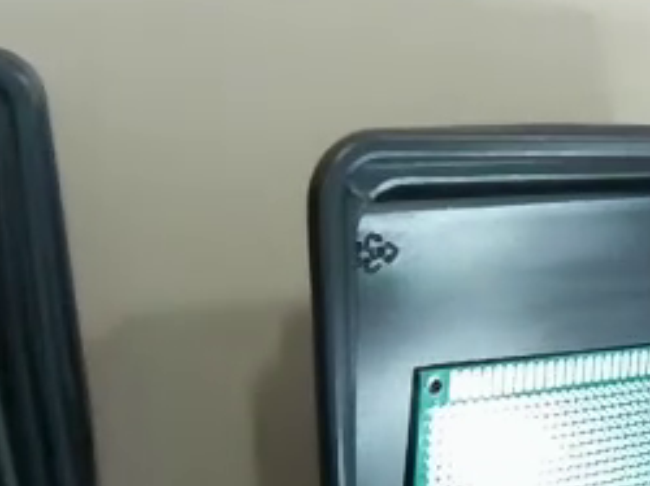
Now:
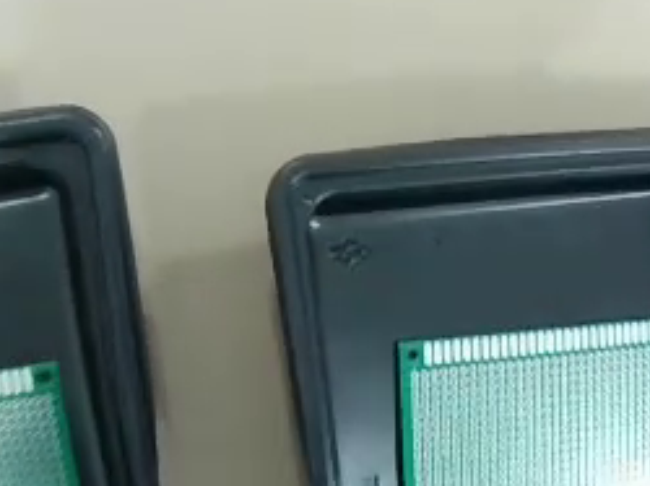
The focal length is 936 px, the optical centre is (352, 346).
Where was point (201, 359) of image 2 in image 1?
[127, 361]
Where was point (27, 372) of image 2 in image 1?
out of view
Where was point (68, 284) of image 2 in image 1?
out of view
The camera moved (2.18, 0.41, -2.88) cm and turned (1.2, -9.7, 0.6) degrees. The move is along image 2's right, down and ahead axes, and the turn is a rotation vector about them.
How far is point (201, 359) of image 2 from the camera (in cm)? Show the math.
Match in image 1: (127, 361)
Lens distortion: small
Corrected for the turn = (127, 361) rotated by (-1.2, 9.7, -0.6) degrees = (290, 382)
Disparity in x = 290 - 201 = 89 px
Pixels from centre = 290 - 352 = -62 px
Depth = (focal length · move right - pixels from centre · move ahead) / disparity = (936 · 2.18 - (-62) · (-2.88)) / 89 = (2040.48 - 178.56) / 89 = 1861.92 / 89 = 20.9 cm
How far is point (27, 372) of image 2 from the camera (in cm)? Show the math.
Match in image 1: out of view, so can't triangulate
Depth ≈ 20.3 cm
